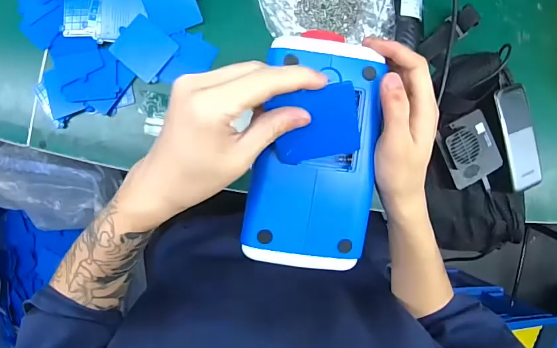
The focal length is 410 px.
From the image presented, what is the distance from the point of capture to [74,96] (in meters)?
0.440

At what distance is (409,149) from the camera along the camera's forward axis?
0.298 metres

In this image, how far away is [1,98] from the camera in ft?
1.448

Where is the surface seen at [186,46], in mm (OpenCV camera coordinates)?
(-107, -148, 453)

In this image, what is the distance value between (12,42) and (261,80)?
1.353 feet

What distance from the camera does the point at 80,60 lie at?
1.421ft

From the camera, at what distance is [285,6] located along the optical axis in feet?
1.444

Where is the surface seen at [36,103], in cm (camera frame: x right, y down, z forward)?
(-30.4, -7.8, 44.4)

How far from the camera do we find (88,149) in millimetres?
467

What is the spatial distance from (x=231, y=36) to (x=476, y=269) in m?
1.113

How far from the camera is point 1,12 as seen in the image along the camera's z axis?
1.397 ft

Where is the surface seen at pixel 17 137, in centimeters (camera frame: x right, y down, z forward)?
(-33.4, -3.4, 44.8)

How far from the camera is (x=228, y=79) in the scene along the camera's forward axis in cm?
22.5

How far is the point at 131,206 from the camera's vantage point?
26.0 centimetres

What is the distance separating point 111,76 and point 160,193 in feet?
0.860
